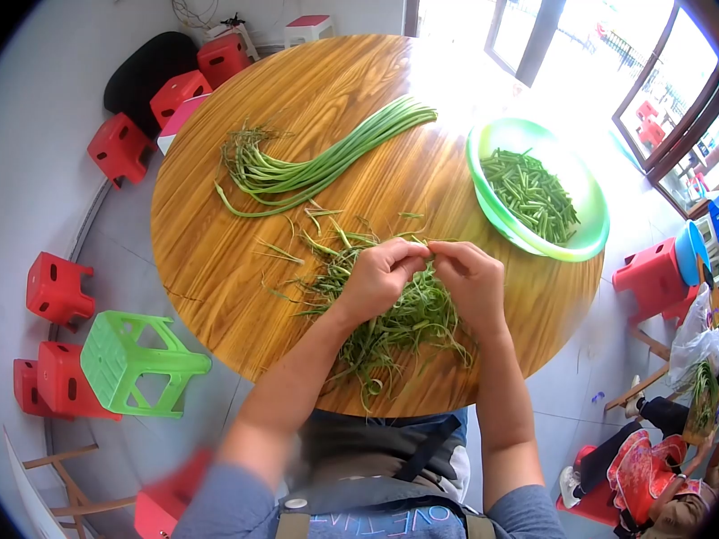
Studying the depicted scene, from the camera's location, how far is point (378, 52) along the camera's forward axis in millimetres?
632

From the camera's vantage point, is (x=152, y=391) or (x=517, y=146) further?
(x=152, y=391)

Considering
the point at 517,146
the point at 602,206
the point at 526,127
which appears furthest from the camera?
the point at 517,146

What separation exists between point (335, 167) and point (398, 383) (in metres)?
0.361

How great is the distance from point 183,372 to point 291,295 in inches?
30.25

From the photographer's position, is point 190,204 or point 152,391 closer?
point 190,204

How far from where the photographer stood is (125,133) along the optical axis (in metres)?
1.029

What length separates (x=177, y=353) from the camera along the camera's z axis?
2.569ft

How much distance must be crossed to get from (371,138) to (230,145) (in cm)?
28.6

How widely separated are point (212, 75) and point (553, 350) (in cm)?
232.5

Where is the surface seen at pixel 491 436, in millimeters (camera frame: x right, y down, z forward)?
(175, 219, 284)

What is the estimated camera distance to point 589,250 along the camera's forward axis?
0.306 m

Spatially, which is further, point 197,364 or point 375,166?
point 197,364

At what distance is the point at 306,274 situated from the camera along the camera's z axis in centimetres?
39.8

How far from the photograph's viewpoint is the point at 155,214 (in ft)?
1.533

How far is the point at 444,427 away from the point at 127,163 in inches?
76.57

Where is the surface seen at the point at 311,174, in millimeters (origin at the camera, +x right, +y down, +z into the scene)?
(-82, -162, 444)

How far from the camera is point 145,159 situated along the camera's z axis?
1.254 meters

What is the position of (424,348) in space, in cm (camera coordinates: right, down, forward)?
(9.0, 10.8, 36.2)

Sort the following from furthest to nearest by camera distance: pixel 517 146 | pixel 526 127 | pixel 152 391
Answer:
pixel 152 391 > pixel 517 146 > pixel 526 127

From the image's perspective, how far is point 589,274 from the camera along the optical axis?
39.5cm

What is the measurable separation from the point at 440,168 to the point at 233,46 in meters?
1.805

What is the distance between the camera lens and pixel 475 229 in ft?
1.390
